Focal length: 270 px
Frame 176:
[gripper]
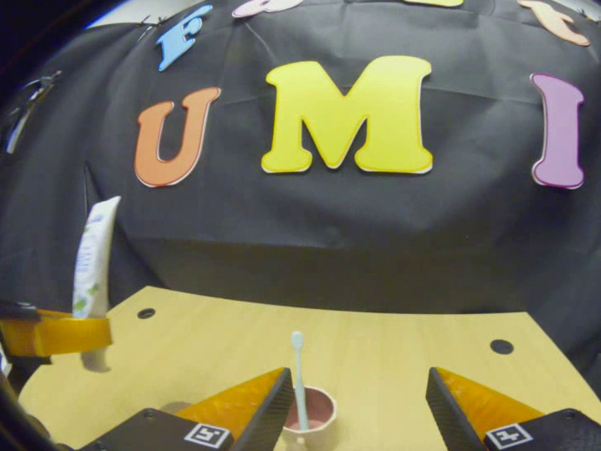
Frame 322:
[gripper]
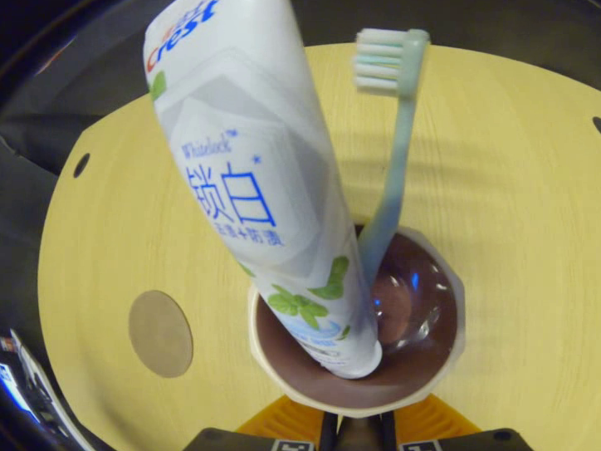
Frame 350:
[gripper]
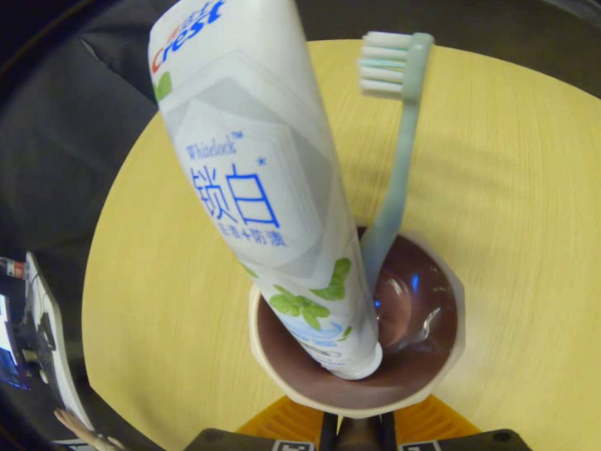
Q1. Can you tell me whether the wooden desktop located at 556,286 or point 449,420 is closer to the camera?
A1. That would be point 449,420.

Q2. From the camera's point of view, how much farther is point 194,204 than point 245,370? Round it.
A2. Depth difference is 8 cm.

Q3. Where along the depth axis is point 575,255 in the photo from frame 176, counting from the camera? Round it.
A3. Depth: 38 cm.

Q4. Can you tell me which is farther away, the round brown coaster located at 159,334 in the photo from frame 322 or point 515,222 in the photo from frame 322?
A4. The round brown coaster located at 159,334 in the photo from frame 322 is deeper.

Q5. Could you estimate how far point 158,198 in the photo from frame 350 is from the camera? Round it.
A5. Estimated at 33 cm.

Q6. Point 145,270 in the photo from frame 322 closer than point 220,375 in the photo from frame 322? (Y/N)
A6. N

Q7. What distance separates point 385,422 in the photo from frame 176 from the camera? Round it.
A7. 25 cm.

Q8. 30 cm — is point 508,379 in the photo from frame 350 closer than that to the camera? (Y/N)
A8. Y

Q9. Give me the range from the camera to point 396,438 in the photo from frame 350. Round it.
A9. Depth: 6 cm.

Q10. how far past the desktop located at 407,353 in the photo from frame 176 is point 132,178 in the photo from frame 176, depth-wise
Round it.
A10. 34 cm behind.

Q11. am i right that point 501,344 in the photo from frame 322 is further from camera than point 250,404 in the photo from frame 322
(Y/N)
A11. N

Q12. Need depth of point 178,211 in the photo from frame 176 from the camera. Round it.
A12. About 69 cm from the camera.

